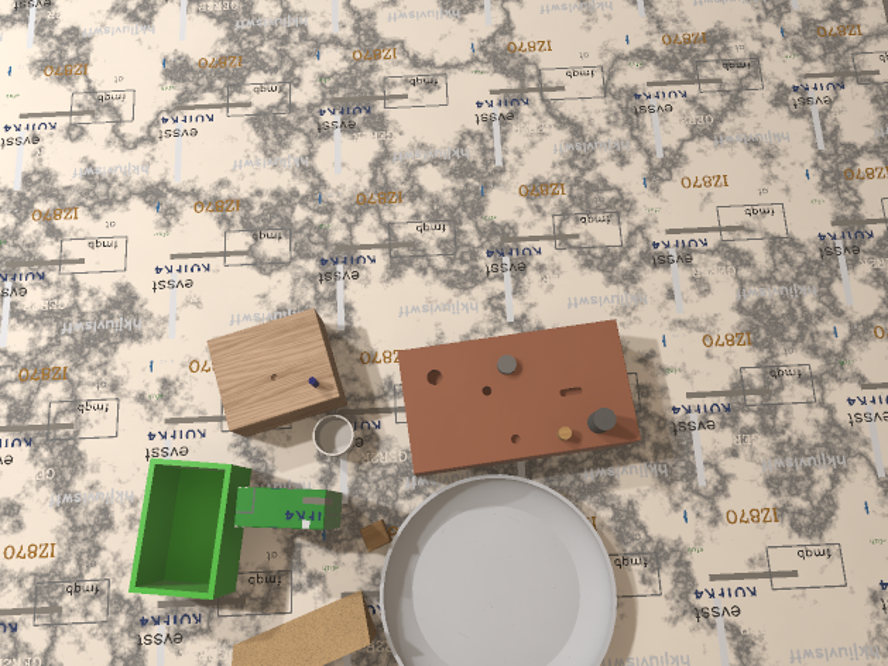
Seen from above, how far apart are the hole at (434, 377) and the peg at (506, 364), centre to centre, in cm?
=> 6.6
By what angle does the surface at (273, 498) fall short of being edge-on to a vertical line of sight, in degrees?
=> 90
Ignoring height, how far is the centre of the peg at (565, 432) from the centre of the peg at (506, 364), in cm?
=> 7.9
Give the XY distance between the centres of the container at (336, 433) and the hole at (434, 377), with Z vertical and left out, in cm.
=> 10.6
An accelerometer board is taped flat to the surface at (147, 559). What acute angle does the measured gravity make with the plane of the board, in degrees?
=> 0
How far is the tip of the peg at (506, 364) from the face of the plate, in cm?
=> 0.8
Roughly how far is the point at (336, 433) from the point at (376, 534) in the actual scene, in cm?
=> 10.2
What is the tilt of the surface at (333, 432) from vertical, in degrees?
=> 90
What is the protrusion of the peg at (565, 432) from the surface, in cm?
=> 1.2
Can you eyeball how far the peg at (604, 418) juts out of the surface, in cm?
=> 2.8
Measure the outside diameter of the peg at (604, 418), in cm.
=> 1.9
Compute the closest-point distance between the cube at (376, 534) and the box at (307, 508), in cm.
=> 2.0
